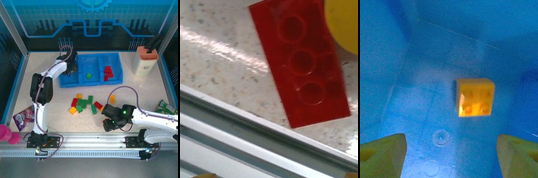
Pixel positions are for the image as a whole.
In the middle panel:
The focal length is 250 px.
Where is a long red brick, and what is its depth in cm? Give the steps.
Position in the image: (300, 63)
Edges: (270, 70), (335, 47)
Apparent span = √((335 - 270)² + (70 - 47)²) = 69 px
Actual span ≈ 3.2 cm
Distance = focal length × actual span / apparent span = 250 × 3.2 / 69 = 11.6 cm
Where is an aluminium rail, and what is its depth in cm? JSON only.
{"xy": [199, 129], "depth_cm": 17.0}
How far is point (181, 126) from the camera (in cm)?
17.5
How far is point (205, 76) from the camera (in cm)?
15.3
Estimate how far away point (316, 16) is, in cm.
11.1
